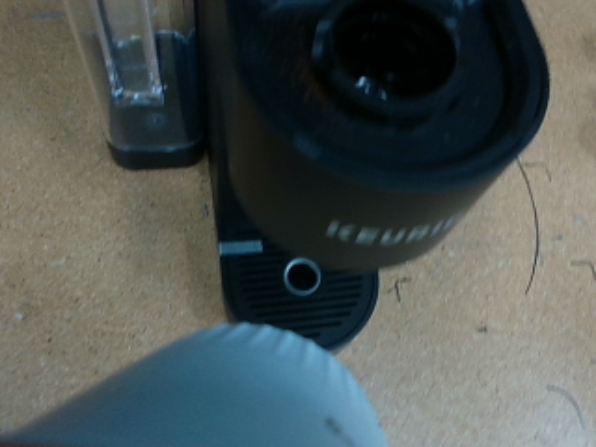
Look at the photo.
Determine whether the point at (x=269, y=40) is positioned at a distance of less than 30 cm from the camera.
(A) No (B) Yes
B
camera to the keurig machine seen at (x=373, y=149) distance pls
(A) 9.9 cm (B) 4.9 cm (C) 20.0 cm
C
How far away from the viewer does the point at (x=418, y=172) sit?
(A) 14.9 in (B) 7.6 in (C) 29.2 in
B
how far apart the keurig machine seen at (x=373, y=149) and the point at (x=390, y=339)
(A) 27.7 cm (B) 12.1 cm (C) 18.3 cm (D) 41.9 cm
A
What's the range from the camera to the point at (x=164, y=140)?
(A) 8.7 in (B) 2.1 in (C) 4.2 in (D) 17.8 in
D
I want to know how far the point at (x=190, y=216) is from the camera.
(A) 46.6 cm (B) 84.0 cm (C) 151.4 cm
A
